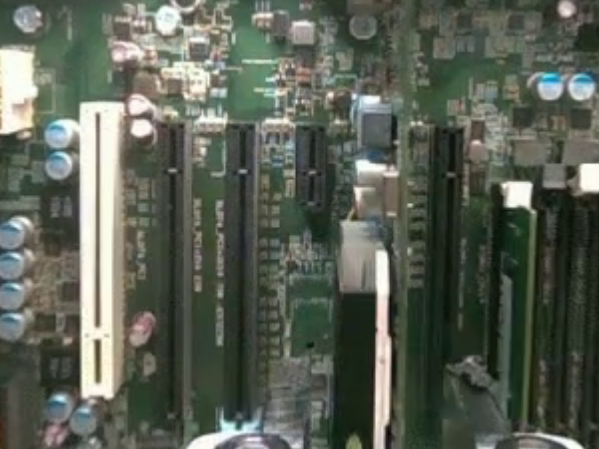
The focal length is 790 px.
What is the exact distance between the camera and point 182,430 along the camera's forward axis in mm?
253

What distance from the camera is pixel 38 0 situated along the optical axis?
232 millimetres

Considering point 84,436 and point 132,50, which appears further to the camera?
point 84,436

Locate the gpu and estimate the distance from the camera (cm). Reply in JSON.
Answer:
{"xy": [360, 350], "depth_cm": 17.1}

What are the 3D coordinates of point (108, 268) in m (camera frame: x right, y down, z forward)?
(-0.055, 0.012, 0.232)

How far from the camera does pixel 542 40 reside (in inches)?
9.14

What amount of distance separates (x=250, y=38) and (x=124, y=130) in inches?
1.83

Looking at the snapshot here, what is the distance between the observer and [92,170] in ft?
0.750

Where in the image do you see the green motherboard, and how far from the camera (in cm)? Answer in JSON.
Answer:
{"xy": [224, 50], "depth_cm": 23.4}

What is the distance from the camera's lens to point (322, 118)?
0.237 m

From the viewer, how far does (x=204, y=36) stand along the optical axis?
0.233m

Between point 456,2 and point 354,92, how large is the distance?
0.041 meters

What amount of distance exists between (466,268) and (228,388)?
0.268 feet

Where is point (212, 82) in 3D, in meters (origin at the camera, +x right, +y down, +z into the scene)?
(-0.026, -0.043, 0.236)

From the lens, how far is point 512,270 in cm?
22.5

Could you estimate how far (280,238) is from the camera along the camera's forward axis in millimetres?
243

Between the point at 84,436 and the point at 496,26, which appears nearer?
the point at 496,26

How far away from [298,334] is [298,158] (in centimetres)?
5.5
